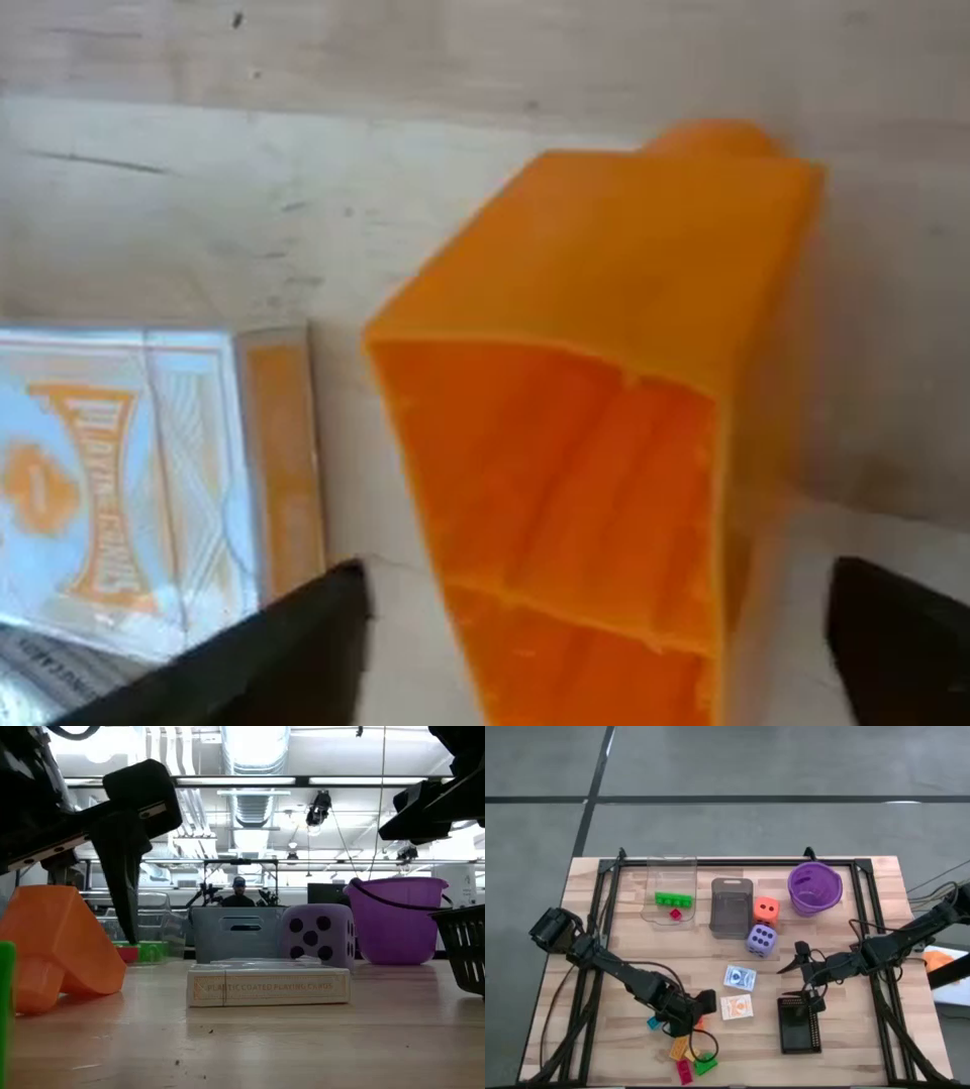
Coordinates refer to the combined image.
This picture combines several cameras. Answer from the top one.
Question: So if I just push forward from here, do I pass within 45mm of the orange card pack at 105,495? (yes/no)
Answer: no

Question: How far ahead, along the approach direction, is the orange card pack at 105,495 from the gripper fingers? Roughly is fine. Reply in plain English.
Answer: Projected onto the approach axis, the distance from the fingertips to the orange card pack at 105,495 comes to 35mm.

